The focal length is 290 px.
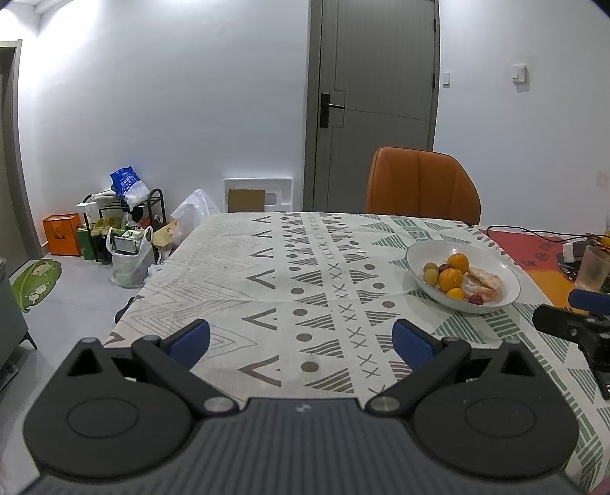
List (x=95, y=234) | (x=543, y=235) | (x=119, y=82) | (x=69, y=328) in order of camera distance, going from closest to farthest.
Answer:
(x=543, y=235), (x=69, y=328), (x=119, y=82), (x=95, y=234)

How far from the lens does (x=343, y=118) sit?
5.449 feet

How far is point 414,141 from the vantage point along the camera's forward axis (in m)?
1.732

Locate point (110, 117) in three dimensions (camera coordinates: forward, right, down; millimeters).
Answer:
(1522, -1389, -986)

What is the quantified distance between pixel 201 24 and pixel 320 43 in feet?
2.616

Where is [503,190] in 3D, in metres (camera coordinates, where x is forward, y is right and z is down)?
(1.088, 0.966, -0.306)

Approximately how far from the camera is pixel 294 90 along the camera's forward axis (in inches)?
61.70

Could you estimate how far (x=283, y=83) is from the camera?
1.545 m

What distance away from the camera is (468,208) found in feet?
2.975

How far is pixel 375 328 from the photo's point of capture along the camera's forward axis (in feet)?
1.113

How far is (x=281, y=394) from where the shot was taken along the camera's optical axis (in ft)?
0.815

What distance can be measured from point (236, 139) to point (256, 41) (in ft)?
2.240

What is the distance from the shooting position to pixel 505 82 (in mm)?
900

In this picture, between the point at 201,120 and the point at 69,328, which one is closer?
the point at 69,328

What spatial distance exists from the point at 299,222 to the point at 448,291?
36.0cm

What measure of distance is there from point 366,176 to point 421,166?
92.8cm

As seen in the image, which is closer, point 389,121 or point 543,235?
point 543,235

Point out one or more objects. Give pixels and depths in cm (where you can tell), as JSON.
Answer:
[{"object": "white bowl", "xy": [495, 263], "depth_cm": 42.9}, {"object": "orange chair", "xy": [421, 187], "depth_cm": 94.7}, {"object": "rack", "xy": [162, 204], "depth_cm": 182.1}, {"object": "patterned tablecloth", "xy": [289, 274], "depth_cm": 43.0}, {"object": "cup", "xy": [593, 269]}]
